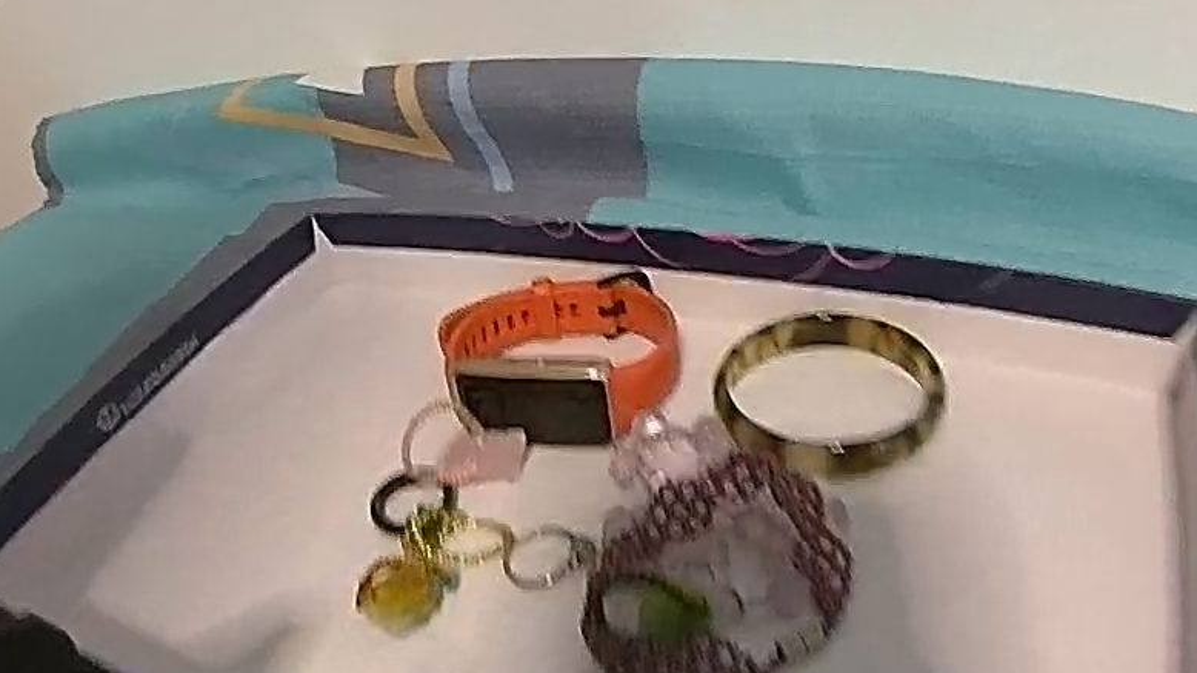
1. Jaw opening for the orange-strapped watch?
6.0 cm
2. What's the range from the camera to the orange-strapped watch?
24.1 cm
